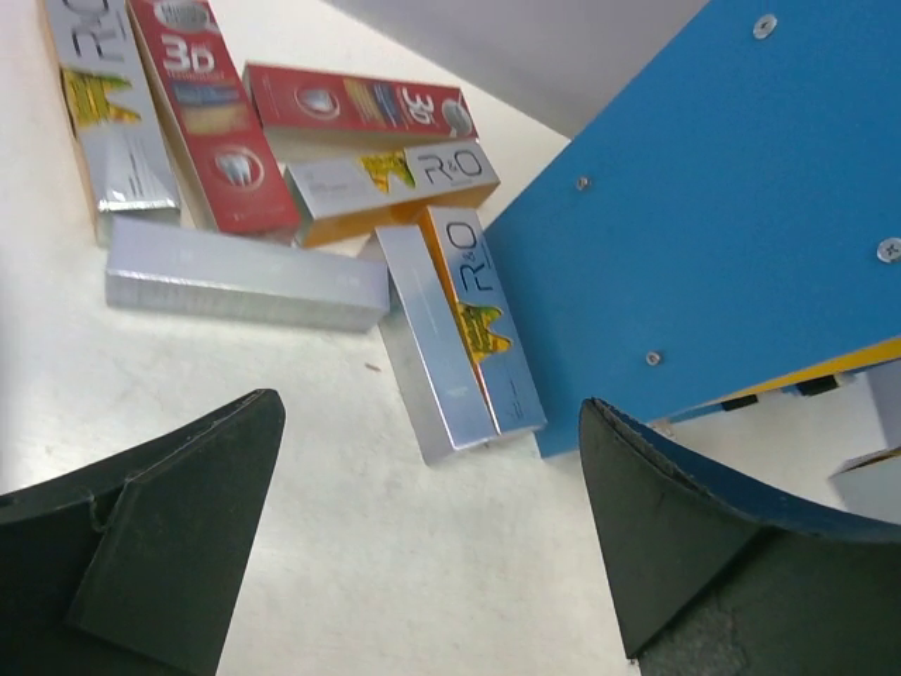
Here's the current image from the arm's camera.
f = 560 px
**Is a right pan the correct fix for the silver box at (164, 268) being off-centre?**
No.

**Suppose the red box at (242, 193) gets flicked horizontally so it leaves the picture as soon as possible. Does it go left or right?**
Left.

